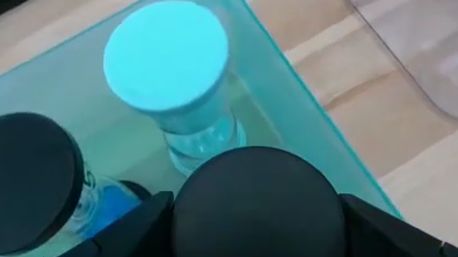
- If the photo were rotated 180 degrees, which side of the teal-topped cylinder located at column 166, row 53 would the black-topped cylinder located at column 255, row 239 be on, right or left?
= left
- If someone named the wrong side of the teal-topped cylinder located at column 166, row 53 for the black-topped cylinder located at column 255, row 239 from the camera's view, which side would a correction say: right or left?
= right
